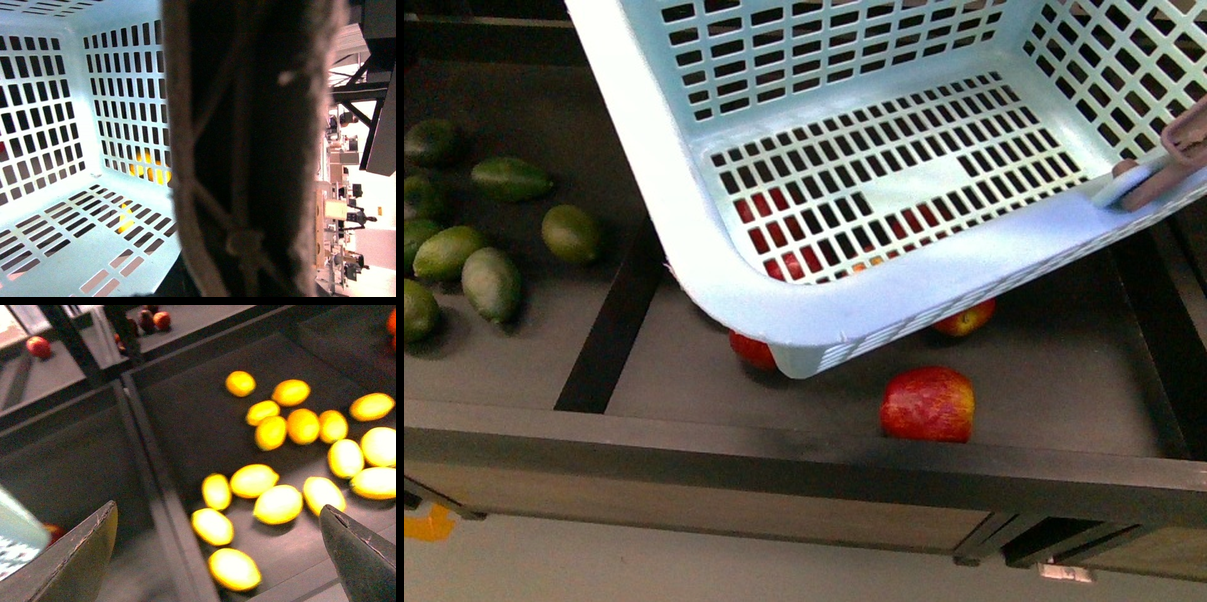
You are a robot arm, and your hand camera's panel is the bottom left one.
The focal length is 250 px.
(1) What's the depth of the lemons located at (278,504) in this frame (centimeters)? Leave out the unit.
Solution: 42.3
(2) Grasp planning: width of the lemons located at (278,504) (centimeters)? Leave out the unit.
Solution: 6.3
(3) In the real world, how long is the lemons located at (278,504) (centimeters)? Leave out the unit.
Solution: 9.0
